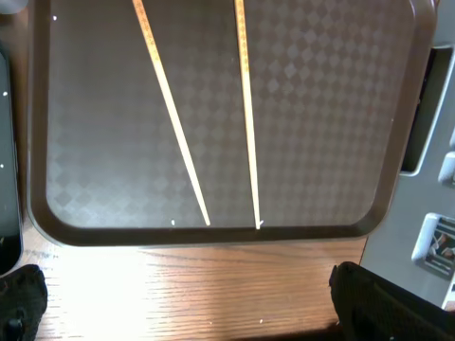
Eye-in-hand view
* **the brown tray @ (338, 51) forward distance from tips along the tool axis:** 28 centimetres
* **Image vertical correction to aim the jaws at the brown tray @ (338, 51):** up
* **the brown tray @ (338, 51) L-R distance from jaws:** right 16 centimetres
